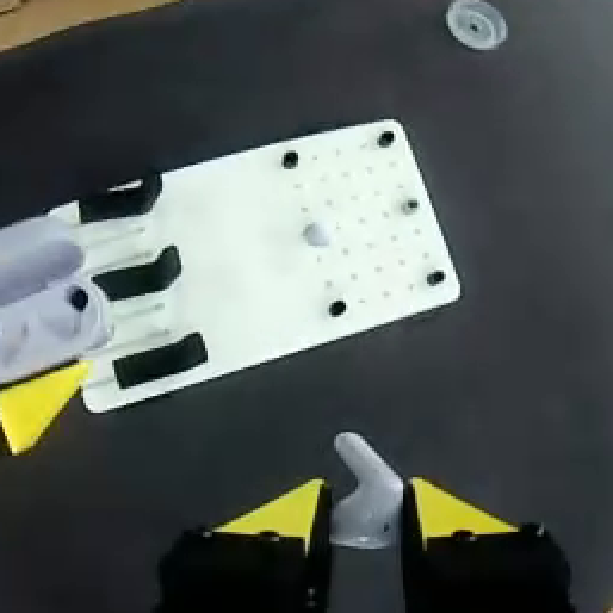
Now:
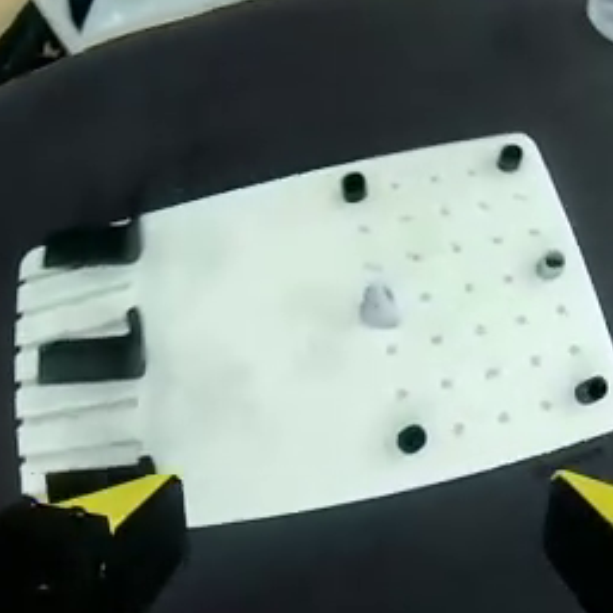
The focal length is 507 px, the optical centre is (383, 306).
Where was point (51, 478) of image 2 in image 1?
[118, 363]
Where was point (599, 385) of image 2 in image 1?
[440, 275]
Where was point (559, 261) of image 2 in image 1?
[415, 203]
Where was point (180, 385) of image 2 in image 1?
[195, 288]
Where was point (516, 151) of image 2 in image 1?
[389, 134]
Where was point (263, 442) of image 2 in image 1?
[251, 319]
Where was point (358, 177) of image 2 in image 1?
[294, 154]
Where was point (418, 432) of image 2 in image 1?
[341, 304]
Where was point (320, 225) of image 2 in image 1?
[273, 184]
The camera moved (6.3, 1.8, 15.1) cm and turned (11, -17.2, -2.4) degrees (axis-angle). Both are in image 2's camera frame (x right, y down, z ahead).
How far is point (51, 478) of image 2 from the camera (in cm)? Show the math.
Same point in image 1: (118, 363)
Lens distortion: too large to triangulate
Depth ≈ 17.7 cm
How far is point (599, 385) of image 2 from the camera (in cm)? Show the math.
Same point in image 1: (440, 275)
Lens distortion: too large to triangulate
Depth ≈ 20.0 cm
